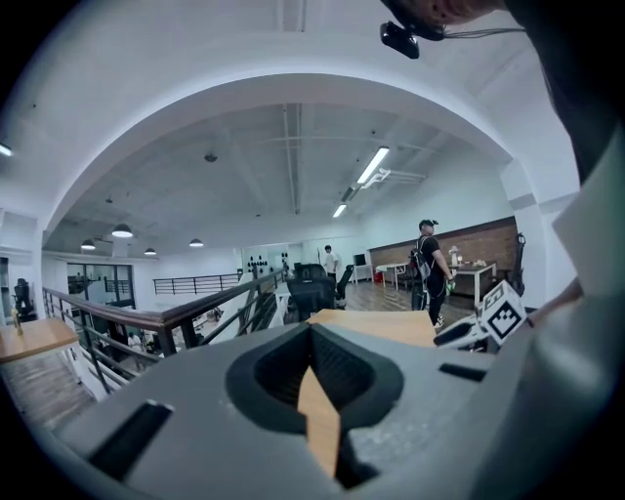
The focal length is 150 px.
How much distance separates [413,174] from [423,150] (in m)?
0.56

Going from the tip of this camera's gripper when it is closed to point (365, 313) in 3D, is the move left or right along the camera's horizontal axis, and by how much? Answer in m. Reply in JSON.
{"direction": "right", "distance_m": 0.383}

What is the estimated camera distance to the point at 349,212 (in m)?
5.55

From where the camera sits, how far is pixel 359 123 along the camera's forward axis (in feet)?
6.68

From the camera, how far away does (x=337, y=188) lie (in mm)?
4433

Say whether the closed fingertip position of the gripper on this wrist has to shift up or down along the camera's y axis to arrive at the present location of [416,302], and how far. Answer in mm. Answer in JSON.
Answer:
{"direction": "down", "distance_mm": 640}

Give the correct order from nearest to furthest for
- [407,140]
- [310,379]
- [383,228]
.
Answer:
[310,379] → [407,140] → [383,228]

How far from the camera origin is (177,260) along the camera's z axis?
4527 millimetres

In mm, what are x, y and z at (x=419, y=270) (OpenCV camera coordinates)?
(1373, 250, 1624)

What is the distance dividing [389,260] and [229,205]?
578.4 cm

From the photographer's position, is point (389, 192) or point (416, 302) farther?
point (389, 192)

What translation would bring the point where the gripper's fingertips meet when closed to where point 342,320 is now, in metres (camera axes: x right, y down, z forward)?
(0.199, 0.420, 0.813)

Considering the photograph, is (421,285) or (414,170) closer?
(421,285)

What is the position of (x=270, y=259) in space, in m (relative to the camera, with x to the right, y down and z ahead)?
(-1.410, 0.304, 4.907)

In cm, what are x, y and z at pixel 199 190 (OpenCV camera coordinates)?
(-310.2, -165.7, 336.0)

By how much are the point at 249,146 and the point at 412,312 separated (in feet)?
11.43

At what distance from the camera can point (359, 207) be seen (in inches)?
215.53

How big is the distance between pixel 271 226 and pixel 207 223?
2459 millimetres

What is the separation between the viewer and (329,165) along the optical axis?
3276 mm

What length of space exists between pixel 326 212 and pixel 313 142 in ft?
9.96

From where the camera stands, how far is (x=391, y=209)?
13.677ft

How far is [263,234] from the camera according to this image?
16.438 ft

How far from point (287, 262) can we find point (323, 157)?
3359mm

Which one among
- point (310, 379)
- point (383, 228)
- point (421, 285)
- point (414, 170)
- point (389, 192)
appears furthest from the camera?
point (383, 228)

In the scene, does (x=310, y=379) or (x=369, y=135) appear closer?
(x=310, y=379)

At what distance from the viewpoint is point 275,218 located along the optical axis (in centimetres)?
512.3

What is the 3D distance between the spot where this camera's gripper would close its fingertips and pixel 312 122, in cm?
282.7
